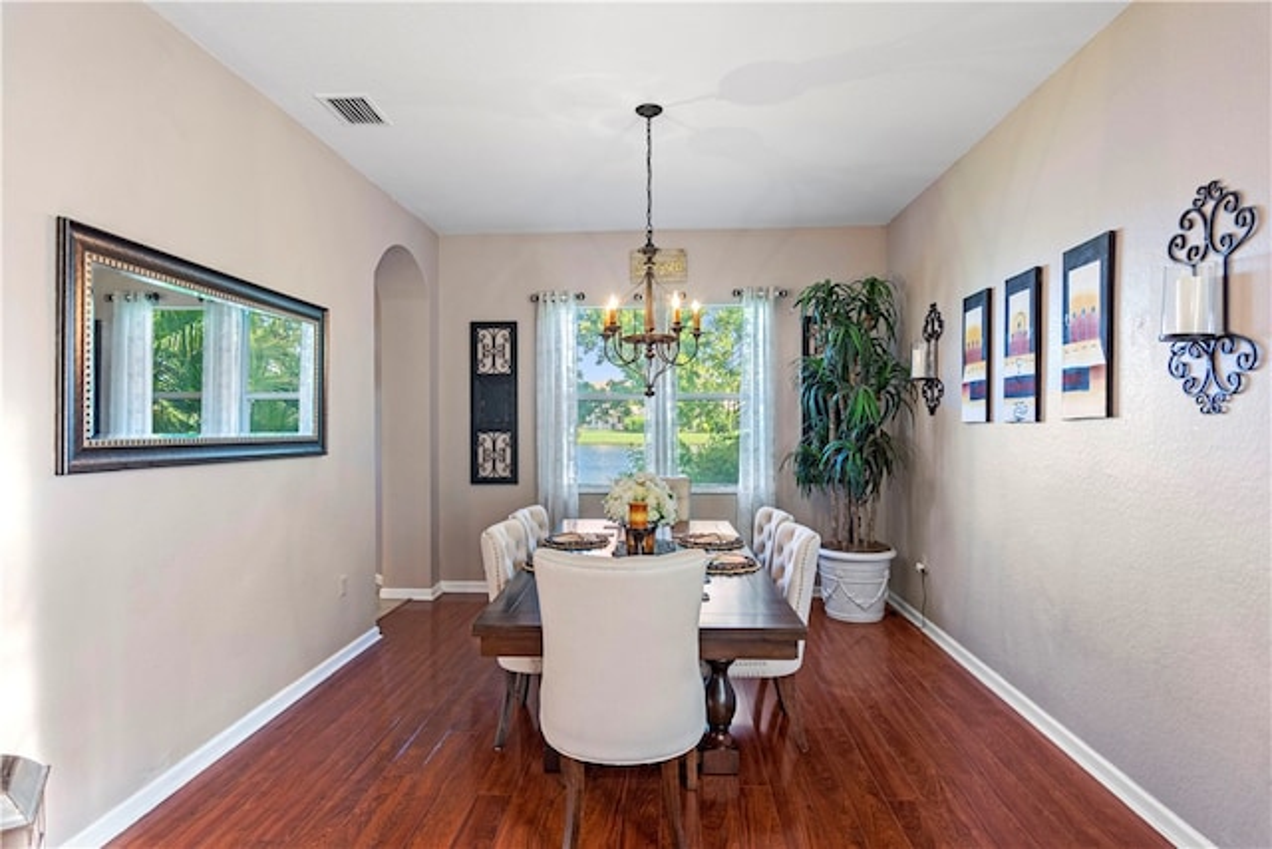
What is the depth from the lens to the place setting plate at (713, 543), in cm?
341.4
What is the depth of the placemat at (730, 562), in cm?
297.1
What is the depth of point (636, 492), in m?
2.969
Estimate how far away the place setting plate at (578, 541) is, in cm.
334.4
